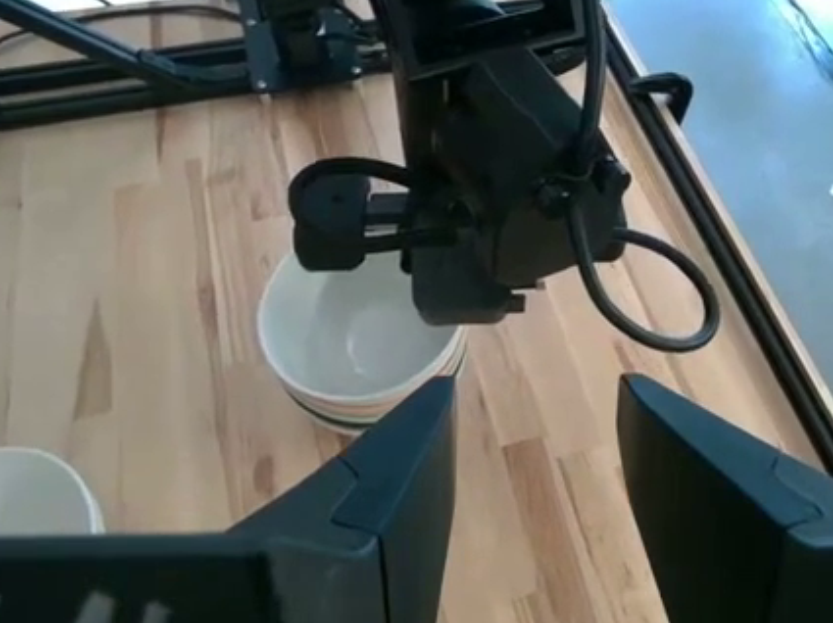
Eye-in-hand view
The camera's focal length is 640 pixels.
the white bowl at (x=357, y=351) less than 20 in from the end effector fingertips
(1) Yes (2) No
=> 1
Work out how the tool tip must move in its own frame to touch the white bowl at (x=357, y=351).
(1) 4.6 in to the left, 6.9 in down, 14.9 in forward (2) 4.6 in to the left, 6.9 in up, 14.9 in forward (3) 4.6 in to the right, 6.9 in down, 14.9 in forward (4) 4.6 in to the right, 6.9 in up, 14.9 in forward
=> 1
